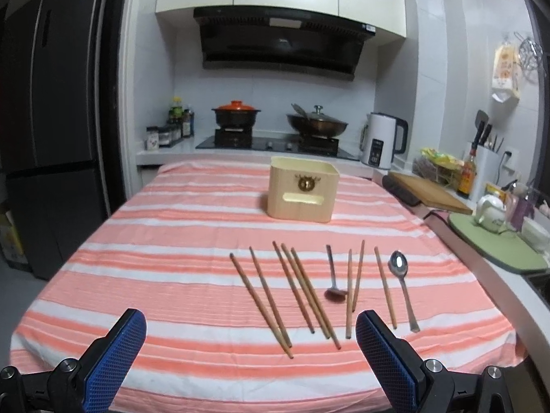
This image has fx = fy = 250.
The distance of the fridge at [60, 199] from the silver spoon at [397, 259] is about 1412 millimetres.
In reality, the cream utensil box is 160 millimetres wide.
